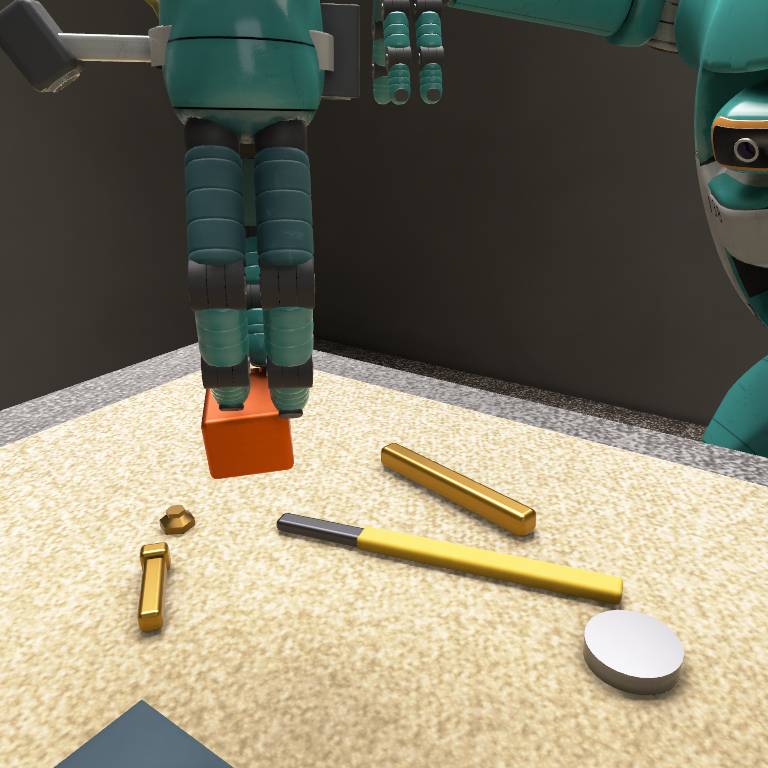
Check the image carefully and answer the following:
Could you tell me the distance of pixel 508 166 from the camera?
225.4cm

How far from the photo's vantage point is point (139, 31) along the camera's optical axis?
210.1 cm

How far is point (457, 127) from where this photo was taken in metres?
2.317

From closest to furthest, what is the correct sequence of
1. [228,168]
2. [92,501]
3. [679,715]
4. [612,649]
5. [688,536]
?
1. [228,168]
2. [679,715]
3. [612,649]
4. [688,536]
5. [92,501]

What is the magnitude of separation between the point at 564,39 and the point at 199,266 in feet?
6.997

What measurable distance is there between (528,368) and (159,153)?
56.52 inches

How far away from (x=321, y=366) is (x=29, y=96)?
165.6 cm

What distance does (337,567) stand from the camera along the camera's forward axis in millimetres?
396

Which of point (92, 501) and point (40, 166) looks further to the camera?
point (40, 166)

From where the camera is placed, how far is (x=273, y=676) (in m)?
0.322

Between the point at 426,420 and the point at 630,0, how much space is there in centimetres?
57.3

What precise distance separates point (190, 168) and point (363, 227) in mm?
2513

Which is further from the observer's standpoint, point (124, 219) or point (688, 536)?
point (124, 219)

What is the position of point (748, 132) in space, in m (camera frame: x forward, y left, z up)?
(0.632, -0.333, 0.230)

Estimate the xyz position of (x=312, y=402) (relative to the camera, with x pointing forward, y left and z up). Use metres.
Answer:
(0.615, 0.064, -0.016)

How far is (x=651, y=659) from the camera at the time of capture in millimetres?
313

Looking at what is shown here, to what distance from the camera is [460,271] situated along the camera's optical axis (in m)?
2.488

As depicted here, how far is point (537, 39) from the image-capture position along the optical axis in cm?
207.3

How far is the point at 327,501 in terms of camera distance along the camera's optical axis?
0.462 metres

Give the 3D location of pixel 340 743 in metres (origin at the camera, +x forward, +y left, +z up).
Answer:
(0.287, 0.018, -0.149)

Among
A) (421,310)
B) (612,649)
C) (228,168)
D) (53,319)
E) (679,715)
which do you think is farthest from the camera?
(421,310)

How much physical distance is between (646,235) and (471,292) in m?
0.641

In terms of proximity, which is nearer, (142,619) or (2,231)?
(142,619)
